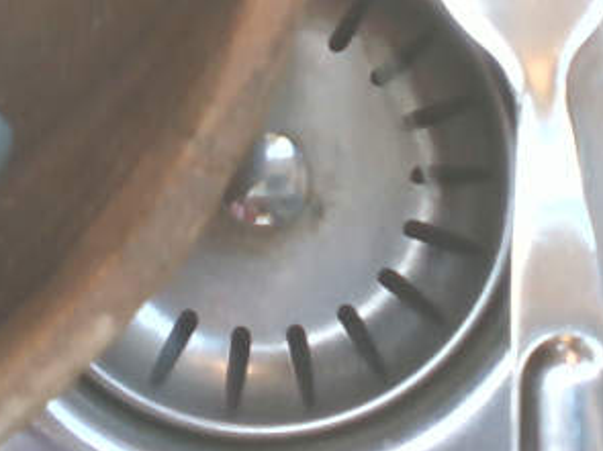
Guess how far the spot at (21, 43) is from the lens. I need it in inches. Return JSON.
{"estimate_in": 6.2}
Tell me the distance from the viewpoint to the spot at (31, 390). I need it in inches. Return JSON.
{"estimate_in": 4.7}
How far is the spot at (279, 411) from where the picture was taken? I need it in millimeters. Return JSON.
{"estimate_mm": 190}
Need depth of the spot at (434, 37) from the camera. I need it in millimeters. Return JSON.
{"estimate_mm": 186}
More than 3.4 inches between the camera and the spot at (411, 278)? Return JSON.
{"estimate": true}
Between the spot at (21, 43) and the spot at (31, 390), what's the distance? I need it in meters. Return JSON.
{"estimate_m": 0.055}
